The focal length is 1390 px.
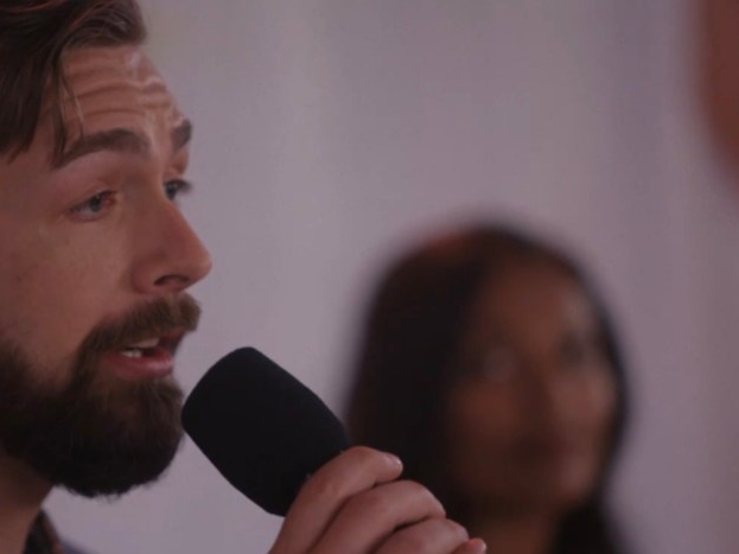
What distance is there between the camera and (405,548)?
98 cm

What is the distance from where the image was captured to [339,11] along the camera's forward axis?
243 cm

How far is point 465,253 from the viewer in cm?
244

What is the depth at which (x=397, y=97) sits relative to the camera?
8.08ft

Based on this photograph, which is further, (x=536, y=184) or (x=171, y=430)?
(x=536, y=184)

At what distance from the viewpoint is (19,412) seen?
1316 mm

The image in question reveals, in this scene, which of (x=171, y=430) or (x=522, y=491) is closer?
(x=171, y=430)

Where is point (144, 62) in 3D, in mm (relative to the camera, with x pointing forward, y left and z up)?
(1430, 234, 223)

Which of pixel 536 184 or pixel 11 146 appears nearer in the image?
pixel 11 146

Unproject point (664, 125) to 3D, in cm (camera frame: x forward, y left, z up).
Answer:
(276, -58, 30)

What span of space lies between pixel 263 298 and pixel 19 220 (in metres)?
1.01

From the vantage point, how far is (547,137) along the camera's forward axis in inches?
103

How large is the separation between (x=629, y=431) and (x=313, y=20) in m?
0.99

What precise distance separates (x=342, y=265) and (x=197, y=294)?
0.94 feet

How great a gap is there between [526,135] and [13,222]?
144 centimetres

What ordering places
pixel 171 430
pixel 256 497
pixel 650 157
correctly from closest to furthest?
pixel 256 497 → pixel 171 430 → pixel 650 157

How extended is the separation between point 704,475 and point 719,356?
0.79 ft

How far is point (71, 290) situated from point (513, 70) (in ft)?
4.73

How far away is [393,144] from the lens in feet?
8.05

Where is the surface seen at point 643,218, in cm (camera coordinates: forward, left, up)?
(274, -53, 11)

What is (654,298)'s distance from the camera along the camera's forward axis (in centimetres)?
275

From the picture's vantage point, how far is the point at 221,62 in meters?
2.28

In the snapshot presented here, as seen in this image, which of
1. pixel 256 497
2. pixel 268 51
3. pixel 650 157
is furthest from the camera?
pixel 650 157
